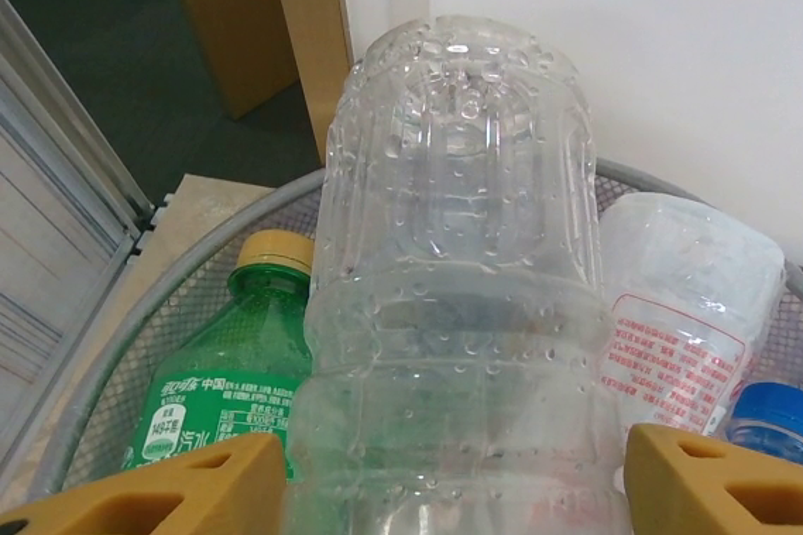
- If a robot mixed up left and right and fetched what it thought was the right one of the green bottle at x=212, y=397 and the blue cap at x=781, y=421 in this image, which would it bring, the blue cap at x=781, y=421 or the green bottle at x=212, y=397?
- the green bottle
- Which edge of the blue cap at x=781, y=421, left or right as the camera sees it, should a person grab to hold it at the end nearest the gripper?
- left
